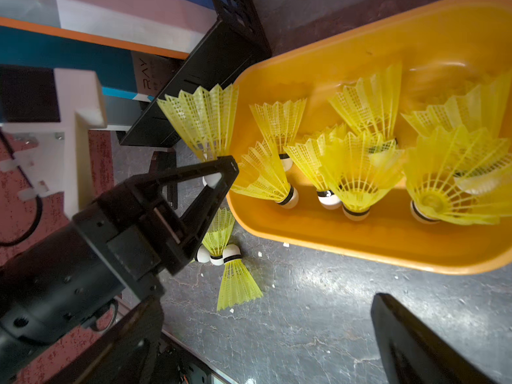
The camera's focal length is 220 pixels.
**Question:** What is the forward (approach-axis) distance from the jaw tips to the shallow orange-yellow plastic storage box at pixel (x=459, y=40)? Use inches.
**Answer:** Around 4.8 inches

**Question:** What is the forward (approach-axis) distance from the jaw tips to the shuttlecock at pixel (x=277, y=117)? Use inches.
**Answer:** Around 6.6 inches

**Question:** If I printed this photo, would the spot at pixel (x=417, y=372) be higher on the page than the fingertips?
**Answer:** No

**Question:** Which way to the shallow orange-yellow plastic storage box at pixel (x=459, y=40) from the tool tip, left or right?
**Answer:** Right

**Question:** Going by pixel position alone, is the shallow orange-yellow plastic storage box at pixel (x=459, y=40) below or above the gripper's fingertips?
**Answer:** Above

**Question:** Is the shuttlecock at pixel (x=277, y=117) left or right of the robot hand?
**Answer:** Right

